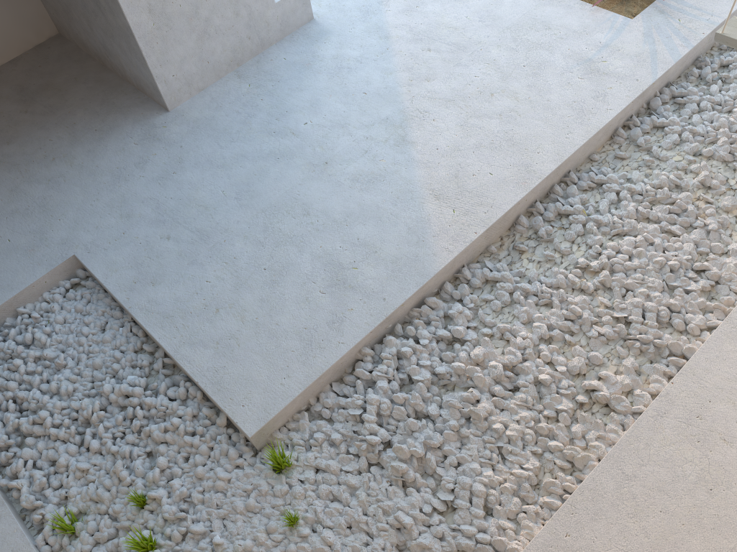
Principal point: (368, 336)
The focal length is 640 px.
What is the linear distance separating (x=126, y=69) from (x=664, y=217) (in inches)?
101

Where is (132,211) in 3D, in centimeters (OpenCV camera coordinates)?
(-100, -53, 269)

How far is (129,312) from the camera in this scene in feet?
7.85

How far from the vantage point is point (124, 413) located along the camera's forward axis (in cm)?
225

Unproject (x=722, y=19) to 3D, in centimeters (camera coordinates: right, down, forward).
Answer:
(161, -144, 290)

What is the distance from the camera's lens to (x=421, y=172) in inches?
102

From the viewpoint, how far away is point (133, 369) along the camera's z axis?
2.37 metres

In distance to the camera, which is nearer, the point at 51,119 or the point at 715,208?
the point at 715,208

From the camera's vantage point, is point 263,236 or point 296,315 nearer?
point 296,315

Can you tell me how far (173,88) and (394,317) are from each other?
166 cm

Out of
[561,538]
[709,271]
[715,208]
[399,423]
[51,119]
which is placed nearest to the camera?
[561,538]

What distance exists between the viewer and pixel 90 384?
2337 millimetres

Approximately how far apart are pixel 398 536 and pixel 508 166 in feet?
4.99

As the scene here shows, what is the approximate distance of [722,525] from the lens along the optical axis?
177 centimetres

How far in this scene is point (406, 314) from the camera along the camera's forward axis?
2323 millimetres

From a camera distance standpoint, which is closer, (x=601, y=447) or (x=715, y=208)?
(x=601, y=447)

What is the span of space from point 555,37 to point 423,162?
1.00 metres

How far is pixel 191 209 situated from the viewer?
2.66m

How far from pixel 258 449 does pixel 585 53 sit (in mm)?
2280

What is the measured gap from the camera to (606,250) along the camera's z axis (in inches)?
93.7

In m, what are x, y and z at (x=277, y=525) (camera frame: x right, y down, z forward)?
(-0.28, 0.58, 1.95)

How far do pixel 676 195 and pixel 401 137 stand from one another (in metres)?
1.13

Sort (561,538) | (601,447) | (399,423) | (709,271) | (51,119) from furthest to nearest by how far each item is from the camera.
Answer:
(51,119)
(709,271)
(399,423)
(601,447)
(561,538)
